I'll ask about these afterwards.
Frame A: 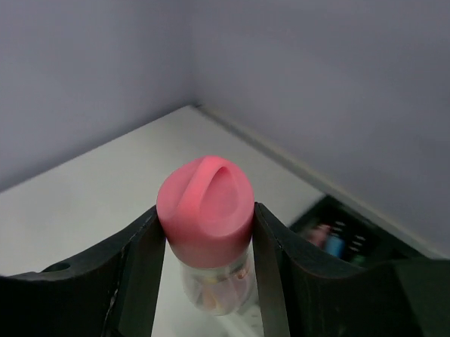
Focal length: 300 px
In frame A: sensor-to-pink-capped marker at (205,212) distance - 12.0 centimetres.
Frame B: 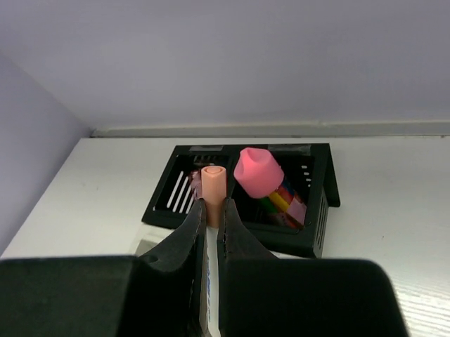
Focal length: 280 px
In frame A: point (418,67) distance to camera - 39.7 centimetres.
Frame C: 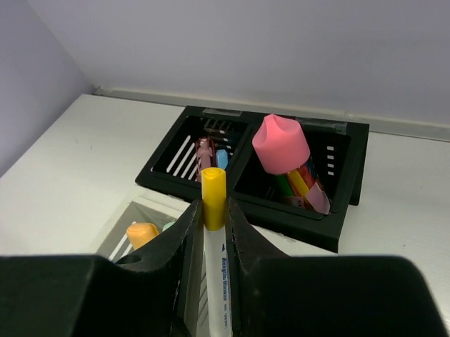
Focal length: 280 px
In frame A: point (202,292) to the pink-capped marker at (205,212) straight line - 6.9 centimetres.
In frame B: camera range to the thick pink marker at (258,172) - 25.4 centimetres.
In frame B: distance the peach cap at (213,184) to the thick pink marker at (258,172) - 12.4 centimetres.
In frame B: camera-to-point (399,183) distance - 34.3 centimetres.
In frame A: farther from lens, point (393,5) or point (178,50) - Point (178,50).
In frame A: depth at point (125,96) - 68.3 centimetres.
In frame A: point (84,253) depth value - 8.8 centimetres.
